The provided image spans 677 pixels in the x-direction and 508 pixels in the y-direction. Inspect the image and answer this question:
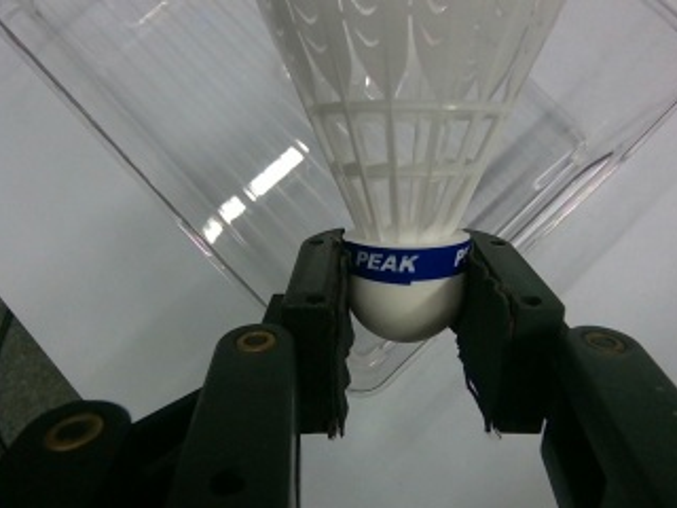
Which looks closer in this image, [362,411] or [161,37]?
[362,411]

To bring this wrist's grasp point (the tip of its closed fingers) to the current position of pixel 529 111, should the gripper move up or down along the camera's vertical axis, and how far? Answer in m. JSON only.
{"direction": "up", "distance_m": 0.075}

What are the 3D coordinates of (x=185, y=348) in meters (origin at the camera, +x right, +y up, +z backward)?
(-0.069, -0.043, -0.211)

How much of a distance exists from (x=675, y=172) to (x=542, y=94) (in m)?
0.072

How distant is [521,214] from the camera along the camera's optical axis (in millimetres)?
208

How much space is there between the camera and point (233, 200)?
216 mm

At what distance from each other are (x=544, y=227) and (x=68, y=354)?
225 millimetres

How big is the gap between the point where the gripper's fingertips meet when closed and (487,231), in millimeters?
111

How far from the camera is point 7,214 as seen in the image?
0.730 feet

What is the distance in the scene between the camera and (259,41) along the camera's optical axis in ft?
0.733

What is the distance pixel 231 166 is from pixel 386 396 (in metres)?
0.127

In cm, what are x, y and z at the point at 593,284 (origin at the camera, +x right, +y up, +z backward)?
(11.6, -1.4, -20.3)

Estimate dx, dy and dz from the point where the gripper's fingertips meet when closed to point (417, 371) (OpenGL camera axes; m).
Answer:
(0.021, -0.045, -0.090)

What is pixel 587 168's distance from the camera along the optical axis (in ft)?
0.686

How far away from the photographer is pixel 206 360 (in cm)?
21.0

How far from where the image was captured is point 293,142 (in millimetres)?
217

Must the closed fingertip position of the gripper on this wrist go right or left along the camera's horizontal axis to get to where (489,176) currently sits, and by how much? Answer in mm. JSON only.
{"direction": "right", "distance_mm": 56}

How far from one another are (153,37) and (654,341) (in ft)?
0.905

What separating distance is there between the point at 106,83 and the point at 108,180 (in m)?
0.048

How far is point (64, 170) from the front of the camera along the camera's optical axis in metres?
0.223

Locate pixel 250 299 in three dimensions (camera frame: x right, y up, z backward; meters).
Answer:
(-0.040, -0.021, -0.211)

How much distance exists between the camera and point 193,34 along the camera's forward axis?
0.226 meters

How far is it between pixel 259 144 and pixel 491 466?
0.179 metres
